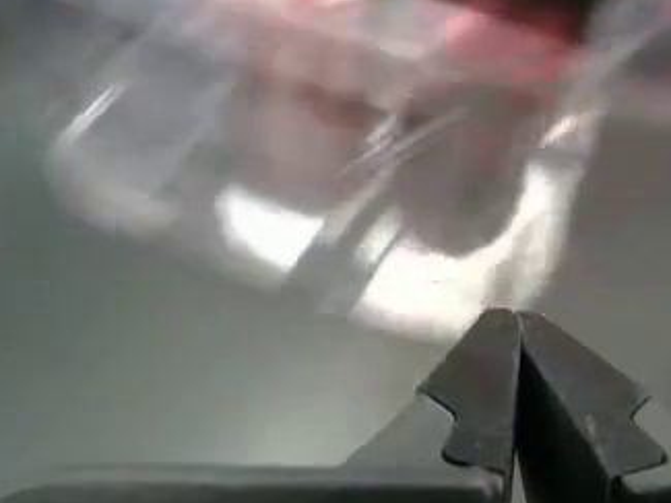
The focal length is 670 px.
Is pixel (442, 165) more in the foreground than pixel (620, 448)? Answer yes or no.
No.
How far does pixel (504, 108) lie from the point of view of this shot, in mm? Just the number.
217
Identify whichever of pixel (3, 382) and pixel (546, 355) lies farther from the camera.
pixel (3, 382)
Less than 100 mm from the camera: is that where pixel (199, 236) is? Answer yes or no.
No.
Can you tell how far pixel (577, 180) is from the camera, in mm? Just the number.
204
